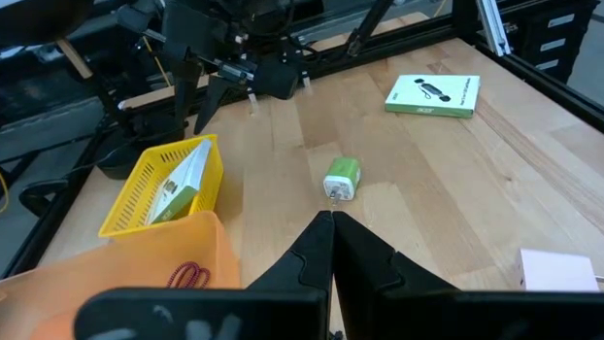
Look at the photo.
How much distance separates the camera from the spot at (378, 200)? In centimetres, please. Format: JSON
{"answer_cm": 35}
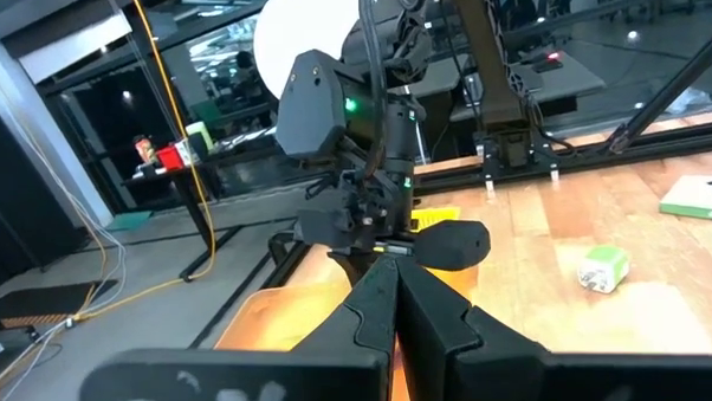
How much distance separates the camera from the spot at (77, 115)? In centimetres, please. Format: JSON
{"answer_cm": 423}
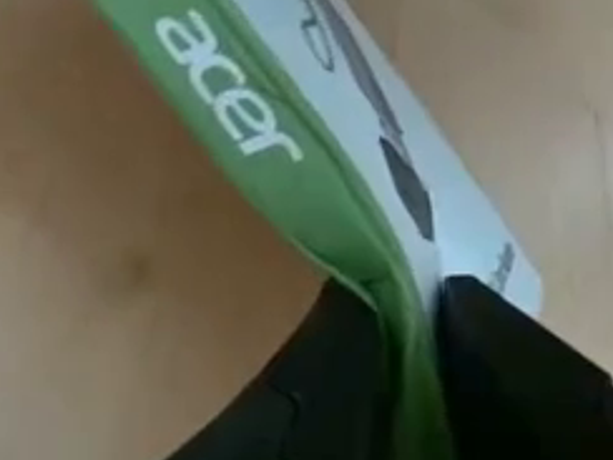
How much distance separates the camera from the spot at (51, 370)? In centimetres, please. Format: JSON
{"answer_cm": 12}
